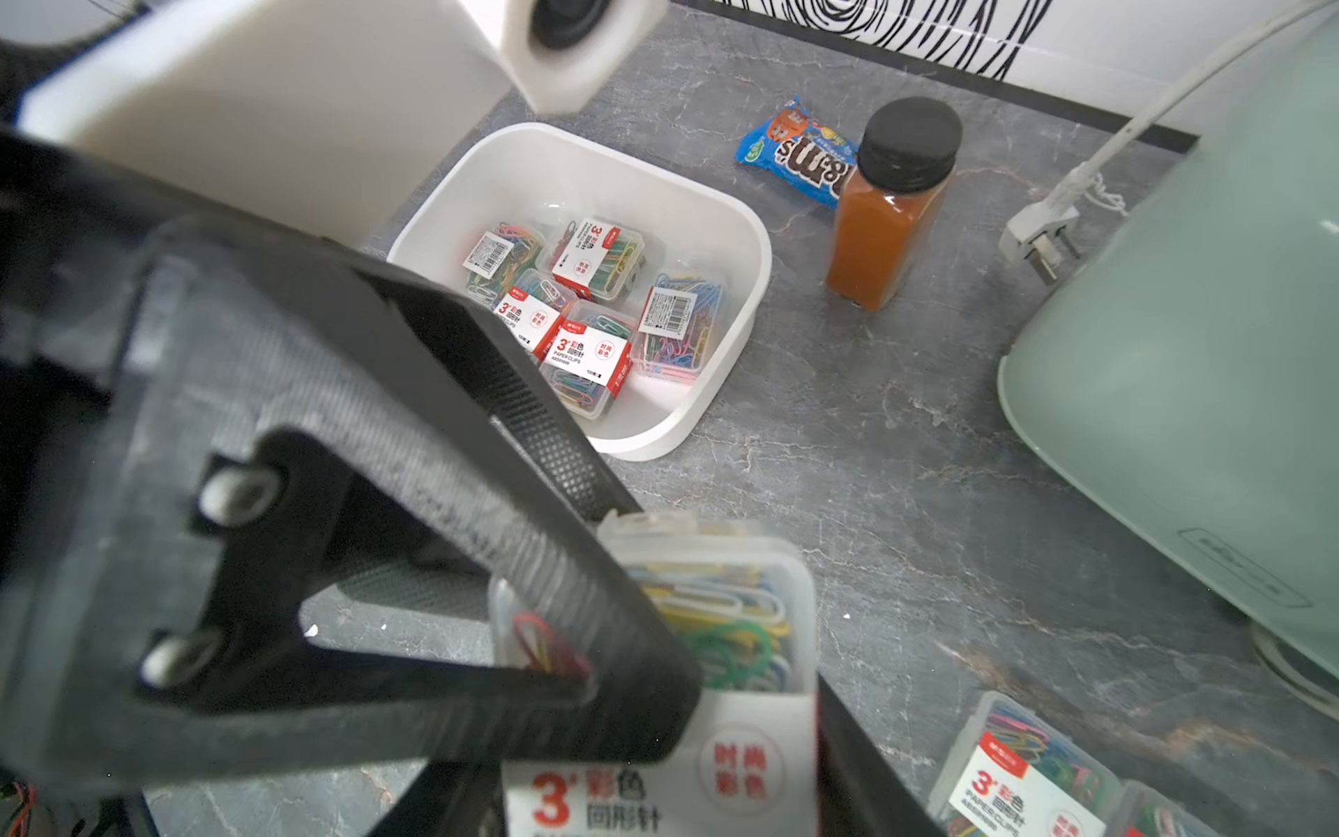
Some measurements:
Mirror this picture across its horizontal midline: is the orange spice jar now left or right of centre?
Right
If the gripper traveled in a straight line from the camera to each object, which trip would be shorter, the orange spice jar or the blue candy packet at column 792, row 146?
The orange spice jar
